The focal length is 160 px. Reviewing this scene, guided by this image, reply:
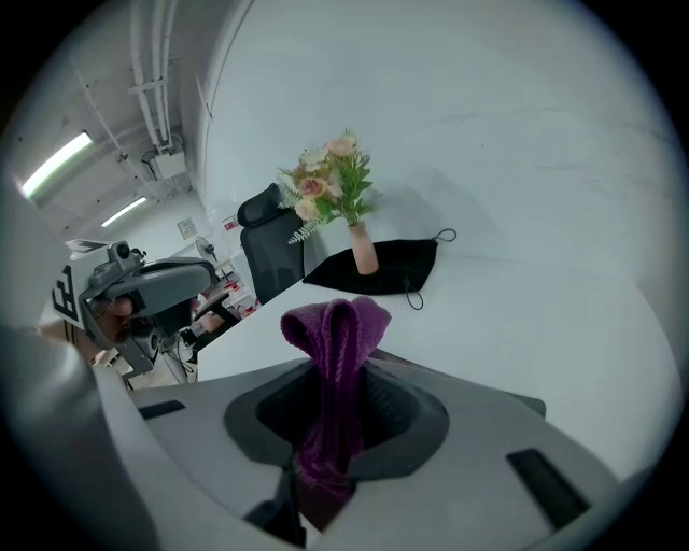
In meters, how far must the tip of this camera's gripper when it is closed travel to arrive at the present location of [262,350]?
0.253

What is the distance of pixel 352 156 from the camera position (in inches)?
9.75

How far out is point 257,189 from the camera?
83.9 cm

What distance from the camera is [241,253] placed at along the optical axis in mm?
1231

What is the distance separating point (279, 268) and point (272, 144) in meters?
0.590

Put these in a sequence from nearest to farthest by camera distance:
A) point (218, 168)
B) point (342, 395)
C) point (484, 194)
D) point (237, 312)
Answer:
point (342, 395) < point (484, 194) < point (237, 312) < point (218, 168)

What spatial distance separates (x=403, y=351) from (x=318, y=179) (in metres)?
0.286

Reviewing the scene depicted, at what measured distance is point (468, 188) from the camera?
264mm

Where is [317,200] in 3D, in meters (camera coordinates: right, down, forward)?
(-0.040, -0.122, 0.248)

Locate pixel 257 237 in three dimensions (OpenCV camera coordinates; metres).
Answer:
(-0.455, -0.209, 0.813)

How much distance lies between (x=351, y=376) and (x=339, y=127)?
554mm

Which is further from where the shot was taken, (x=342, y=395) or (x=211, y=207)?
(x=211, y=207)

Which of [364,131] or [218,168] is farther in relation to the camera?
[218,168]

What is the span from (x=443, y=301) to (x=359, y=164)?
29.2 centimetres

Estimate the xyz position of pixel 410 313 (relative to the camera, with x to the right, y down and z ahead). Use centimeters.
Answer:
(11.6, 6.4, 25.9)

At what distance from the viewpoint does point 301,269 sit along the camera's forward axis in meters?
0.760

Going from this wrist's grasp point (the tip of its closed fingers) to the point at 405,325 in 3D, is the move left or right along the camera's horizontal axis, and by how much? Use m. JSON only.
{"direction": "right", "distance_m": 0.107}

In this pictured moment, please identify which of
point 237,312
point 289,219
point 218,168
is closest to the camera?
point 289,219

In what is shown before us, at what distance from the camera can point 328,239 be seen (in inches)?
26.43

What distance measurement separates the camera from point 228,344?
32.6cm

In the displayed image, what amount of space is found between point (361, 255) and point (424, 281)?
0.526ft

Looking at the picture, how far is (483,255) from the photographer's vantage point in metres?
0.308

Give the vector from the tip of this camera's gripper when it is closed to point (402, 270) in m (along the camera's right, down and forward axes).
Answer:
(0.117, -0.063, 0.182)

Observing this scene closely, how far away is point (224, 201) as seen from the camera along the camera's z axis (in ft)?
3.705

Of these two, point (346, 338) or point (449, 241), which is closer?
point (346, 338)

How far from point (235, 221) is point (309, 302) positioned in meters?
1.213

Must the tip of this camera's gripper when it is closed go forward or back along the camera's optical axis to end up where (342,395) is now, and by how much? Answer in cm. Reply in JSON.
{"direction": "back", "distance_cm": 2.4}
